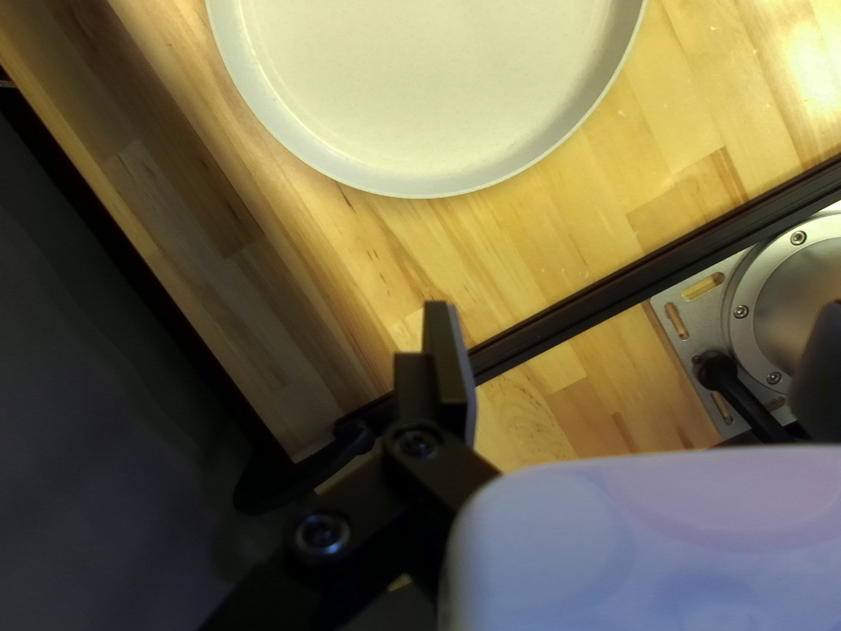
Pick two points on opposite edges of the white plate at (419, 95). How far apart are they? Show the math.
Real size ≈ 21.2 cm
Edges: (244, 99), (600, 99)
Size in the image = 600 - 244 = 356 px
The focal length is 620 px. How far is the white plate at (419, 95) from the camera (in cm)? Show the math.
Depth = focal length × real size / size in the image = 620 × 21.2 / 356 = 36.9 cm
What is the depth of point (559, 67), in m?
0.372
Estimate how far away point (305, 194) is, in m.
0.411
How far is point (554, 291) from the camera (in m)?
0.423
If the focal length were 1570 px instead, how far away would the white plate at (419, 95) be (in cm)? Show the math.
Depth = focal length × real size / size in the image = 1570 × 21.2 / 356 = 93.5 cm
